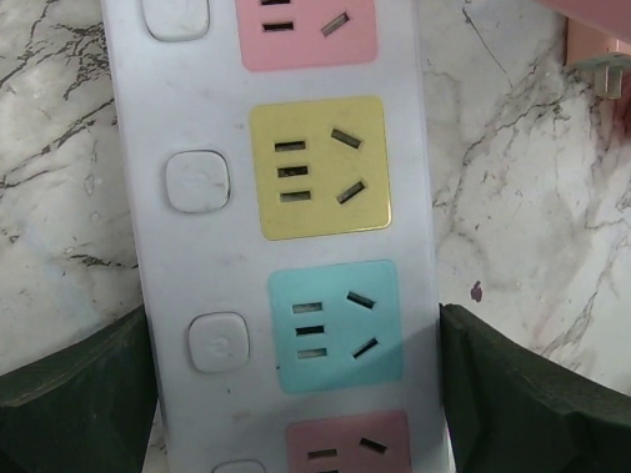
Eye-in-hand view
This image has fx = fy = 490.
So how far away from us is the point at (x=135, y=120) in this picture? 11.7 centimetres
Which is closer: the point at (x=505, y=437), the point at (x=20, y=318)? the point at (x=505, y=437)
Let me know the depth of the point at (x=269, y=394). 12.6 centimetres
